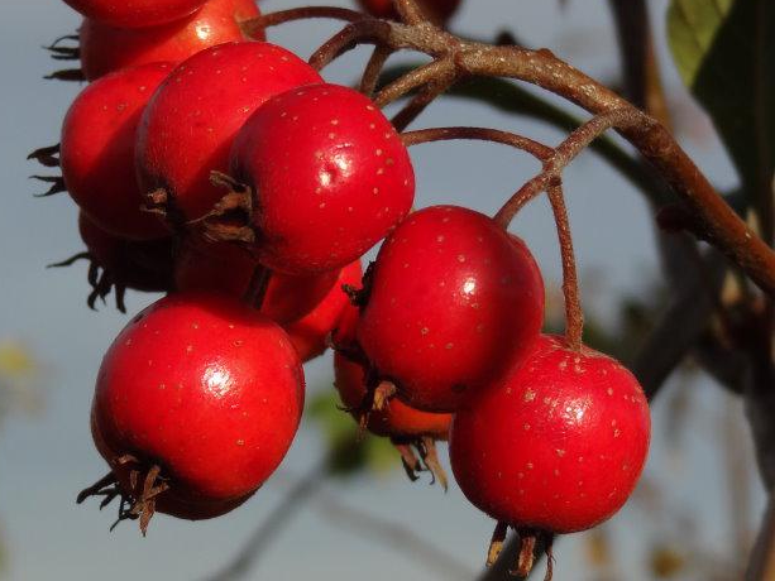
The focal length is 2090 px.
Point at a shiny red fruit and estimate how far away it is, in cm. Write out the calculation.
Location: (197, 402)
Endpoints: (157, 510), (235, 301)
Apparent size = √((235 - 157)² + (510 - 301)²) = 223 px
True size ≈ 1.6 cm
Depth = focal length × true size / apparent size = 2090 × 1.6 / 223 = 15.0 cm
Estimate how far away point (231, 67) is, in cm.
14.9
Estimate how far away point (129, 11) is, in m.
0.16
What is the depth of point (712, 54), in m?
0.21
